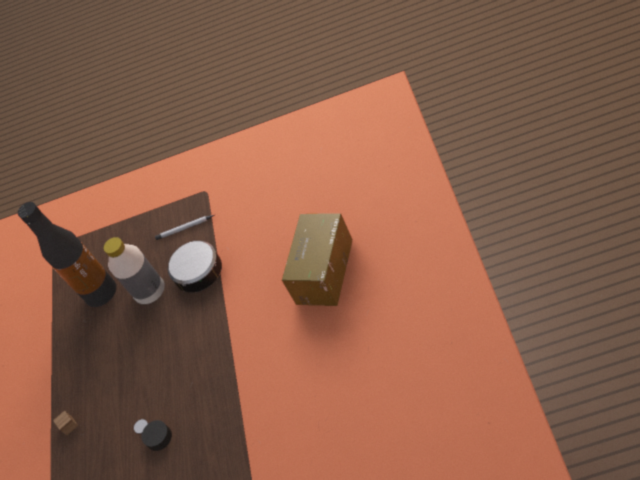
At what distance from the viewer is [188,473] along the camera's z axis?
3.994 feet

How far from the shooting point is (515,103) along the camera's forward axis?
97.25 inches

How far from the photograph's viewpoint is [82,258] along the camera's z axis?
137.6 cm

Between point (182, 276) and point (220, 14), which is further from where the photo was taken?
point (220, 14)

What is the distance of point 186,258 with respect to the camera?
141.2 centimetres

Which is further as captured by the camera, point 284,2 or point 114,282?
point 284,2

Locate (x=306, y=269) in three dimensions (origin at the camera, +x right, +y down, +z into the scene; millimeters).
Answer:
(-20, 44, 1281)

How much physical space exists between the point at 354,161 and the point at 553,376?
2.614 feet

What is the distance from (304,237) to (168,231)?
299mm

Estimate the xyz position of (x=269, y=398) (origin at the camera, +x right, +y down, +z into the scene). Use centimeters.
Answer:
(-7.3, 23.0, 125.2)

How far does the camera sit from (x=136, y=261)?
1.361 m

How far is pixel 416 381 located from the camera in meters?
1.199

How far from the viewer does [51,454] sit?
1.305m

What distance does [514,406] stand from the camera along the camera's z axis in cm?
113.6

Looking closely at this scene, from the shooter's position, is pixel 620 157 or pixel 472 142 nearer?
pixel 620 157

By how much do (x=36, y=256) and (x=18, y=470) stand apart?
1.374 ft

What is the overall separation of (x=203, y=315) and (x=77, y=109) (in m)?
1.906
